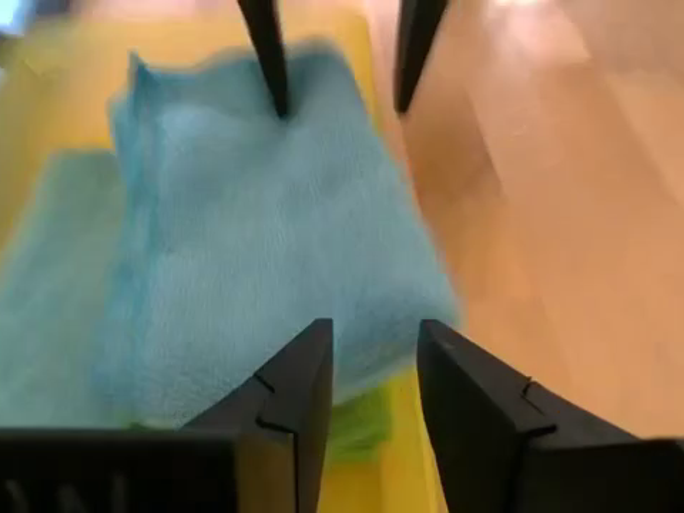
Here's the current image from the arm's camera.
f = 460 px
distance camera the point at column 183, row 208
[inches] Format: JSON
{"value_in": 6.3}
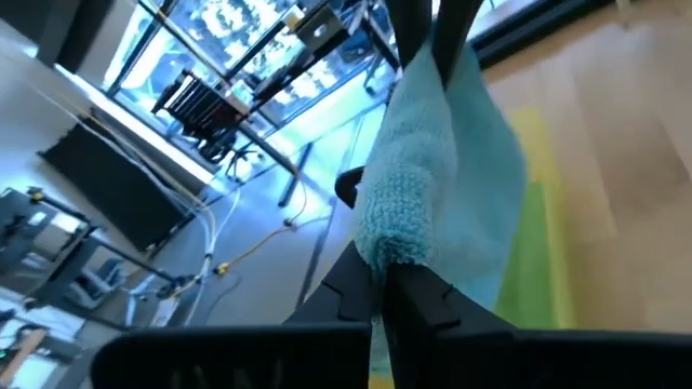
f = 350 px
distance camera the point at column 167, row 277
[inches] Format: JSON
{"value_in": 129.8}
